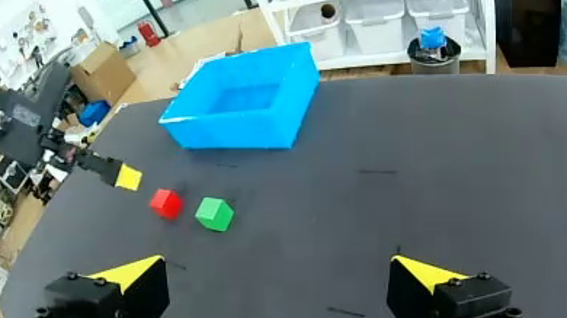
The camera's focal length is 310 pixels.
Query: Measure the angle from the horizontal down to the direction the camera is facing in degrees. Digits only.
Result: 42
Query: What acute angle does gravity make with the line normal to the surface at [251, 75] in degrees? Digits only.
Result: 83
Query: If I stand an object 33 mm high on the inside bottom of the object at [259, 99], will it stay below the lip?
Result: Yes.
